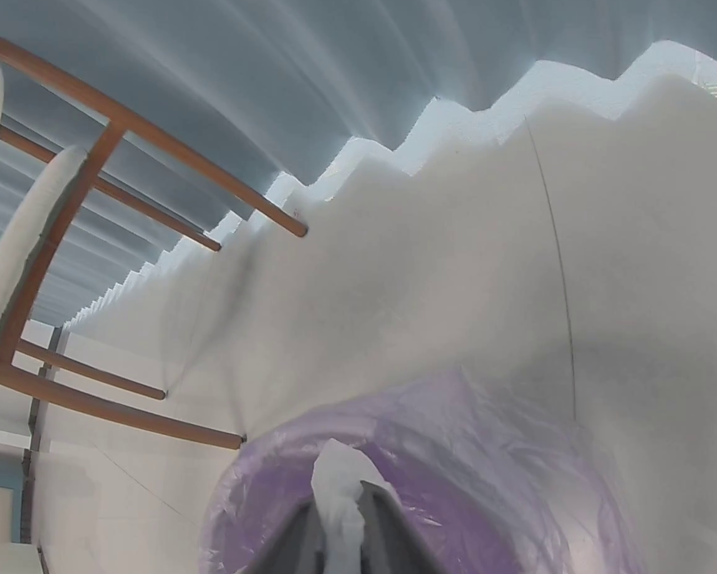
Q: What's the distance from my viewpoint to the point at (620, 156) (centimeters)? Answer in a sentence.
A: The point at (620, 156) lies at roughly 34.7 centimeters from the camera.
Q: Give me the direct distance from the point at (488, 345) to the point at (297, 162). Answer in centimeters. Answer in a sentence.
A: The point at (297, 162) lies at a distance from the point at (488, 345) of about 50.0 centimeters.
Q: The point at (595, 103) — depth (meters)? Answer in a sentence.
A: From the lens, the point at (595, 103) is about 0.394 meters away.
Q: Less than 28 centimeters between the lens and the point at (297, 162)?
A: No
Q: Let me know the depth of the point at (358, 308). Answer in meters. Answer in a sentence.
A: In camera coordinates, the point at (358, 308) has a depth of 0.489 meters.
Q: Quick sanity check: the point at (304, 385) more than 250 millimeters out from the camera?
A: Yes
